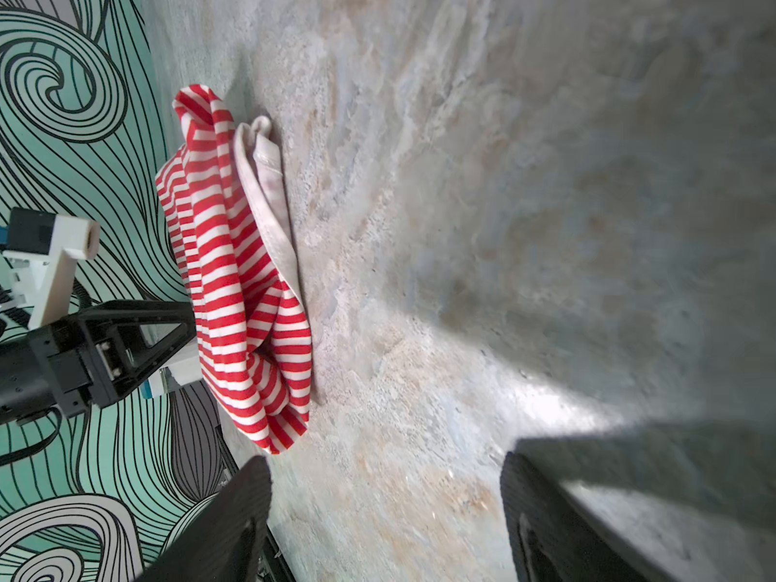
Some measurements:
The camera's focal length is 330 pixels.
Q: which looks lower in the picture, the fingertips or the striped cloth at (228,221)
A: In the picture, the fingertips appear lower than the striped cloth at (228,221).
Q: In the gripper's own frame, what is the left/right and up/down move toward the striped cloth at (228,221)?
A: Move the gripper 7.7 cm left and 4.0 cm up.
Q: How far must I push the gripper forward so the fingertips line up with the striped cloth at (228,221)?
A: Estimated 10.3 cm.
